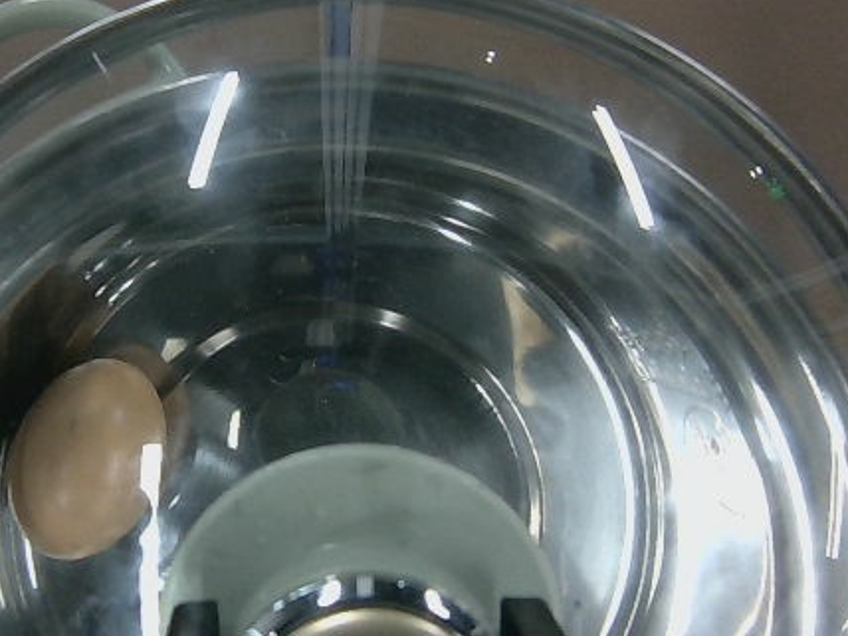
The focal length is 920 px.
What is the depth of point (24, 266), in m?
0.204
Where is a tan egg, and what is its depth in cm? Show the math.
Position in the image: (76, 456)
Endpoints: (32, 543), (144, 375)
Size in the image = √((144 - 32)² + (543 - 375)²) = 202 px
Real size ≈ 5.5 cm
Depth = focal length × real size / size in the image = 920 × 5.5 / 202 = 25.0 cm
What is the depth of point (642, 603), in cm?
26.4
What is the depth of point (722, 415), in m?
0.216
